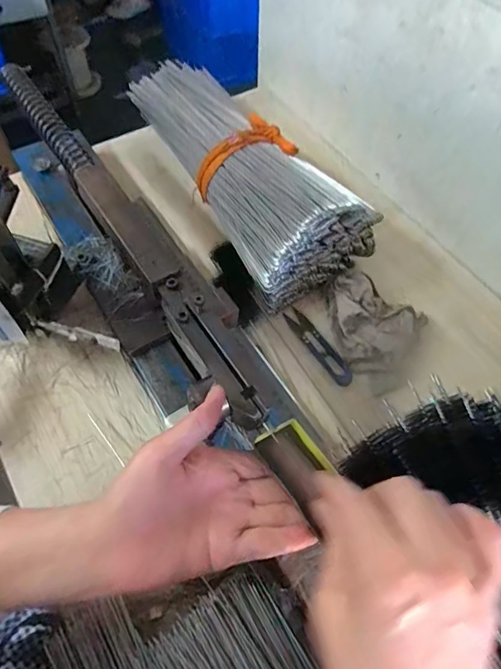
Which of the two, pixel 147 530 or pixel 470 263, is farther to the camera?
pixel 470 263

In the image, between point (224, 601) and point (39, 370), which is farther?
point (39, 370)

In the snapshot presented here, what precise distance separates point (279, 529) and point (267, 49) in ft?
2.54

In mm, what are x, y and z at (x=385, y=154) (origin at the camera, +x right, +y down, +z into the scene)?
(193, -256, 628)

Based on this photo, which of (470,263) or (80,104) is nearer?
(470,263)

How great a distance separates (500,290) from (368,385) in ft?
0.76

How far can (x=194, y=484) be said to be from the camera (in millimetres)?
290

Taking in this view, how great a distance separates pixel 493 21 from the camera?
1.371 ft

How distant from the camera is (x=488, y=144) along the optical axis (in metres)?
0.48

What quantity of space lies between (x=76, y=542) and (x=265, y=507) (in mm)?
121

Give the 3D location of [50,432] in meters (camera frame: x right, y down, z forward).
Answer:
(-0.214, 0.104, 0.473)

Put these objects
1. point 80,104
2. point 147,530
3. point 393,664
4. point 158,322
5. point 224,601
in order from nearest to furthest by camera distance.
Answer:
point 393,664
point 147,530
point 224,601
point 158,322
point 80,104

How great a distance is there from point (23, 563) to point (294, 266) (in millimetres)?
367

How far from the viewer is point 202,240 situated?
600 mm

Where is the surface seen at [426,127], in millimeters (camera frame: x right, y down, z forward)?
(218, -256, 546)

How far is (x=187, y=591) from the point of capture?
398 mm

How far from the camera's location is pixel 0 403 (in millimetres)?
489

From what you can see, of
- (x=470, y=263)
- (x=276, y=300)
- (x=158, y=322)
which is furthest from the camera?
(x=470, y=263)

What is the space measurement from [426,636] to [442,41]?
1.779 feet

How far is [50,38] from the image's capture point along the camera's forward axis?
6.539 feet

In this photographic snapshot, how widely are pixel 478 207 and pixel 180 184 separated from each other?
16.14 inches

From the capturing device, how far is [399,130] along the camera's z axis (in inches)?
23.19

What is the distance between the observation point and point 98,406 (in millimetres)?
491
